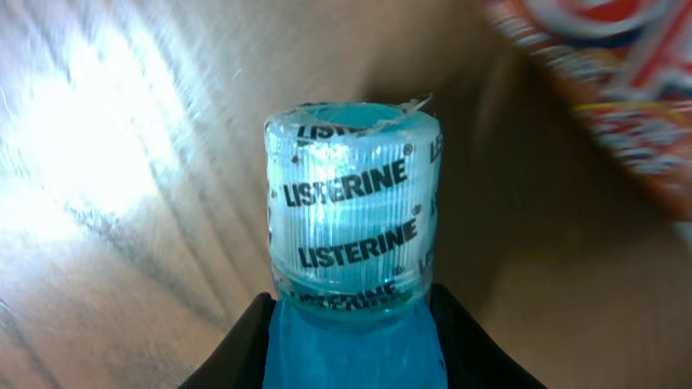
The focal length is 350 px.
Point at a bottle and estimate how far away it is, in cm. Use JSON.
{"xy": [354, 151], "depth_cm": 6.2}
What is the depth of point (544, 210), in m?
0.124
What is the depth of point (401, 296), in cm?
7.4
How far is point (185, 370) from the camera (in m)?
0.139
